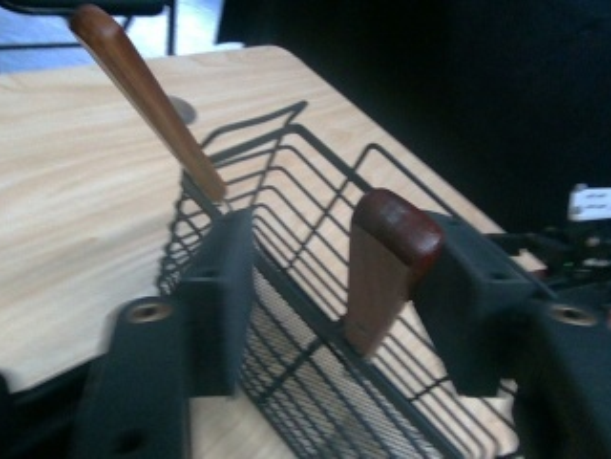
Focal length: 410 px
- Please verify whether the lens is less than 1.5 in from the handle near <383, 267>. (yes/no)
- no
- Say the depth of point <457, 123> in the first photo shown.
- 49.1 in
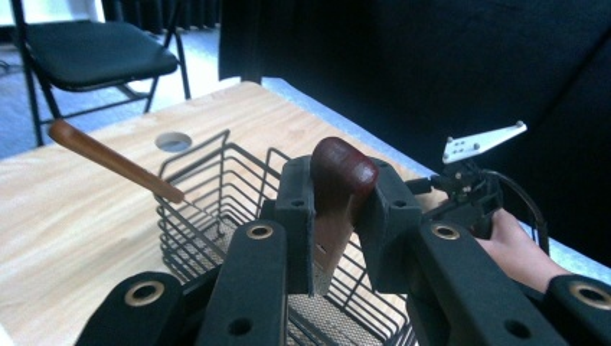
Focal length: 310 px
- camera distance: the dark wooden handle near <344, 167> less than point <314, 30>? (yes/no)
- yes
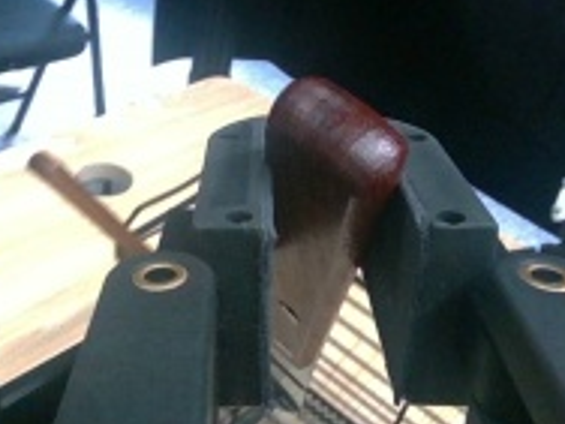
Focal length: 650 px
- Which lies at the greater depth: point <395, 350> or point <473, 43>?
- point <473, 43>
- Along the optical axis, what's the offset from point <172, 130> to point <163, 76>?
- 50.5 in
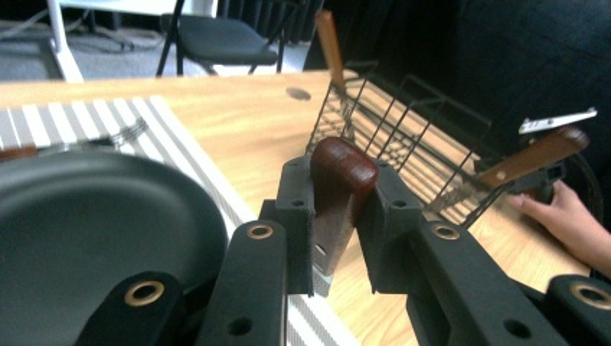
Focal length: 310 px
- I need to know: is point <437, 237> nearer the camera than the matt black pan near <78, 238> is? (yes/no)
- yes
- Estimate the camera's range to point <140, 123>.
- 15.1 in
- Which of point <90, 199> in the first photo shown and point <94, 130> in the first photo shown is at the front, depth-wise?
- point <90, 199> in the first photo shown
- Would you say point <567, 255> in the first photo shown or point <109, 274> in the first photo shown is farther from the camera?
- point <567, 255> in the first photo shown
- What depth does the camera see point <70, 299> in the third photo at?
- 18.1 in
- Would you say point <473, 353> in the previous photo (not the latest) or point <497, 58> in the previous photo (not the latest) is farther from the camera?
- point <497, 58> in the previous photo (not the latest)
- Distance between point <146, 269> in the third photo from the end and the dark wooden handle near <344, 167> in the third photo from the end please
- 11.3 in
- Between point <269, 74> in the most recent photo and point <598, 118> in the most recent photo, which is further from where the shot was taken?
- point <598, 118> in the most recent photo
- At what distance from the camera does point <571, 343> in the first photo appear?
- 2.4 in
